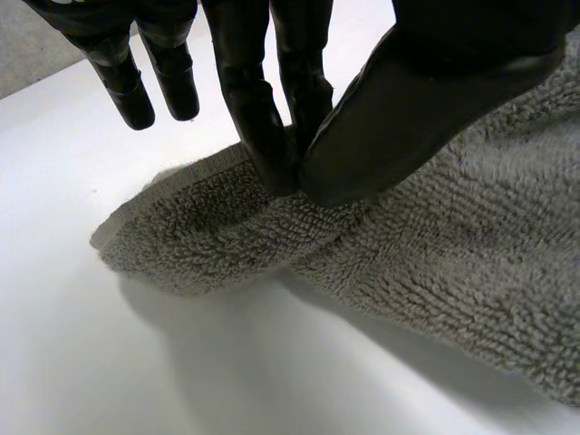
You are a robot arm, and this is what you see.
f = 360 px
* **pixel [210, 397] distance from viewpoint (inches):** 5.9
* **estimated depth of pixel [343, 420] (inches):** 5.4
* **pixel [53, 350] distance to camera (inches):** 7.1
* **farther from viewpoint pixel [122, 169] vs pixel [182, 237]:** pixel [122, 169]
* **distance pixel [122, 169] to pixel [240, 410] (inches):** 8.3
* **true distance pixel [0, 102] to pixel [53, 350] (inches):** 18.8
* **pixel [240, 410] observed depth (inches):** 5.7
